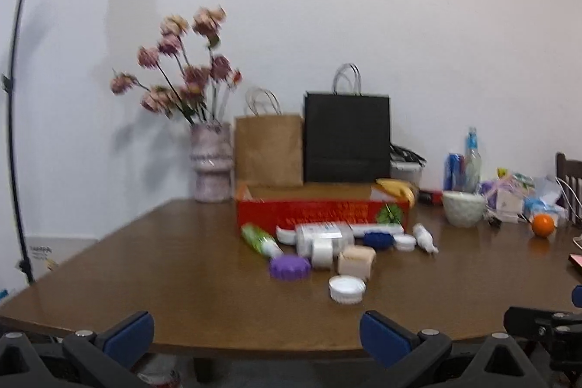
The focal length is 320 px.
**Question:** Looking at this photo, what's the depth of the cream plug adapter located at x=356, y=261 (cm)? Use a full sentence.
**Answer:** Looking through the camera, the cream plug adapter located at x=356, y=261 is about 39.8 cm away.

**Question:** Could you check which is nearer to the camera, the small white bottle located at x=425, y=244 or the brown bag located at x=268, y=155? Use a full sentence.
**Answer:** Measured from the camera, the closer of the small white bottle located at x=425, y=244 and the brown bag located at x=268, y=155 is the small white bottle.

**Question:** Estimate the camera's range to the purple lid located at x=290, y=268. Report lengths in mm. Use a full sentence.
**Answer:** The camera is separated from the purple lid located at x=290, y=268 by 407 mm.

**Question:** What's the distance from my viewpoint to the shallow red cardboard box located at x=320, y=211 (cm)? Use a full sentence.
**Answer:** The shallow red cardboard box located at x=320, y=211 sits 56.9 cm from the camera.

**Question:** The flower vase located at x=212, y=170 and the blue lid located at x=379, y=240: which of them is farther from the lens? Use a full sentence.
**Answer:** Out of the flower vase located at x=212, y=170 and the blue lid located at x=379, y=240, the one further from the camera is the flower vase.

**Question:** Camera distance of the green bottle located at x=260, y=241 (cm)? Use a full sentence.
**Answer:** The distance from the camera to the green bottle located at x=260, y=241 is 49.6 cm.

